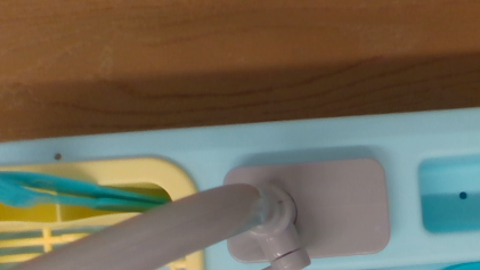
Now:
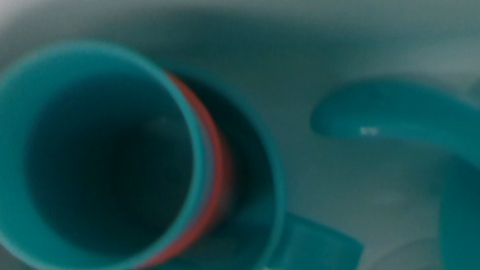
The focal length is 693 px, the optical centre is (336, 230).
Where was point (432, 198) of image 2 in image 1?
out of view
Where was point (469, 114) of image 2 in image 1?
out of view
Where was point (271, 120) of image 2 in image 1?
out of view
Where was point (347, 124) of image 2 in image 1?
out of view
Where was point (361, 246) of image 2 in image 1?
out of view
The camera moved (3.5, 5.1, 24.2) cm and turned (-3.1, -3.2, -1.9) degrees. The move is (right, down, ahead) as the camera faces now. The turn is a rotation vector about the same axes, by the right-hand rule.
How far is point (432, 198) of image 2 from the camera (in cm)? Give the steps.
Match in image 1: out of view, so can't triangulate
Depth by eye ≈ 19.1 cm
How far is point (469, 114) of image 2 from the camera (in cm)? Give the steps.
Match in image 1: out of view, so can't triangulate
Depth by eye ≈ 17.3 cm
